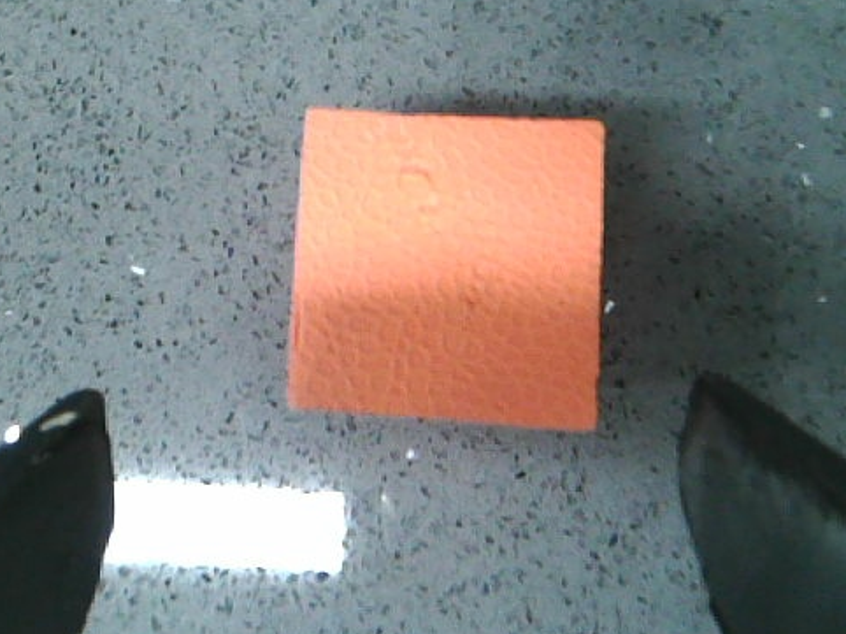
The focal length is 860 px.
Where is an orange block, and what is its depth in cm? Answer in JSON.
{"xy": [448, 237], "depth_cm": 17.1}
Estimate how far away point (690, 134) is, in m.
0.23
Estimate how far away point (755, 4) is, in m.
0.24
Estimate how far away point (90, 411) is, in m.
0.10
